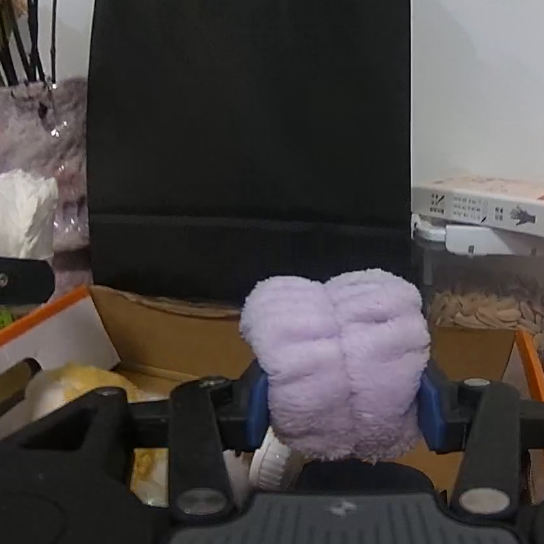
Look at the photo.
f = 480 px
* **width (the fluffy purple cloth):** 4.2 cm
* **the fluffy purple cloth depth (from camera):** 12.2 cm
